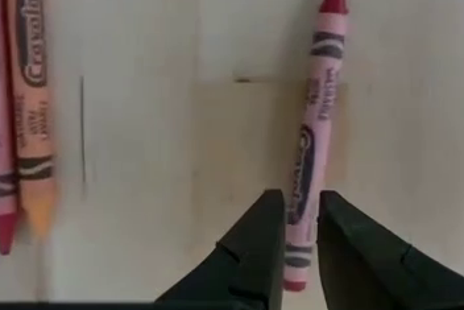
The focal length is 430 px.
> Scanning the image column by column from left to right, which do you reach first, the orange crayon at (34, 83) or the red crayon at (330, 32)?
The orange crayon
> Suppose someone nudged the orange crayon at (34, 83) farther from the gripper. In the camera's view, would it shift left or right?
Left
